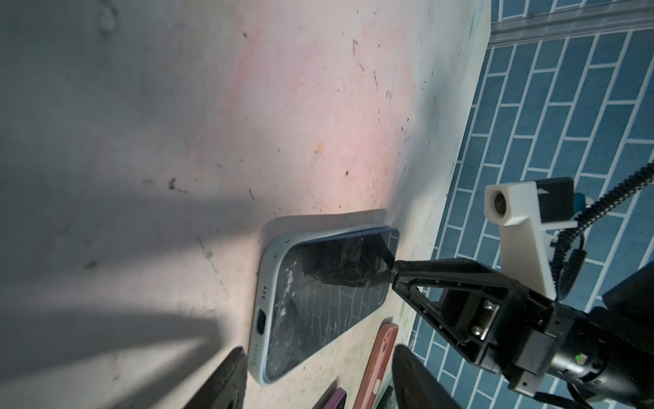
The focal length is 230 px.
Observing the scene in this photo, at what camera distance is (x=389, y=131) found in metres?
0.18

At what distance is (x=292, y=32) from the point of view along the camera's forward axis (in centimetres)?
8.9

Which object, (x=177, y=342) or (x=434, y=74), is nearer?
(x=177, y=342)

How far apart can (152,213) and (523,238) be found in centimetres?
22.5

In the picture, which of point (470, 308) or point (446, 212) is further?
point (446, 212)

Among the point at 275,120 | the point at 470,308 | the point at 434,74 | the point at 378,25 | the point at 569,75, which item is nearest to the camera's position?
the point at 275,120

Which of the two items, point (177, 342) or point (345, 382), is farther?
point (345, 382)

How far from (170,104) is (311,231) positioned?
85mm

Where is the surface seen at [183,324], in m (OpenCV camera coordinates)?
(-0.048, 0.034, 0.082)

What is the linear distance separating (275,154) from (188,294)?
0.194 feet

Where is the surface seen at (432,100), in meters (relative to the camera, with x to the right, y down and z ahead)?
(0.128, -0.129, 0.257)

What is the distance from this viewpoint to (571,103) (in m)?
0.46

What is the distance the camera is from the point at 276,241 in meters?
0.11

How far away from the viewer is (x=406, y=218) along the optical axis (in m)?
0.29

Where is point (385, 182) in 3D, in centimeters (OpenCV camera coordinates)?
(5.9, -3.3, 20.2)

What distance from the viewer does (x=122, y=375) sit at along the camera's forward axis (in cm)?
7.0

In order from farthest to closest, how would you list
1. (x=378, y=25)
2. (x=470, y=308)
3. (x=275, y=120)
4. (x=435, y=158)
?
1. (x=435, y=158)
2. (x=470, y=308)
3. (x=378, y=25)
4. (x=275, y=120)

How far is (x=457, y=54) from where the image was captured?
29.8cm

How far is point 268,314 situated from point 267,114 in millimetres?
79

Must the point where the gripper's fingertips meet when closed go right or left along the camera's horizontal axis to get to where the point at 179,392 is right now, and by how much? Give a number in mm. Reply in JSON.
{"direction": "left", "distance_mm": 52}

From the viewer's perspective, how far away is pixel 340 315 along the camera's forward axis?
0.16 meters

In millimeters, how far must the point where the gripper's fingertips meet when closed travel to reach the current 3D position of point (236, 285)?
43

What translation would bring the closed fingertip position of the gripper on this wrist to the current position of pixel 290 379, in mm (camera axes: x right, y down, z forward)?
(-18, 46, 58)

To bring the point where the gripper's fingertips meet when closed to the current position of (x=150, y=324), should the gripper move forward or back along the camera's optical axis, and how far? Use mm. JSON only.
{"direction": "back", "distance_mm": 21}

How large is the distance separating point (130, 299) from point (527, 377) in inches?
8.62

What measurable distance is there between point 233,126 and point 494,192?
197 mm

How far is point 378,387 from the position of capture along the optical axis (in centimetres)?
39.3
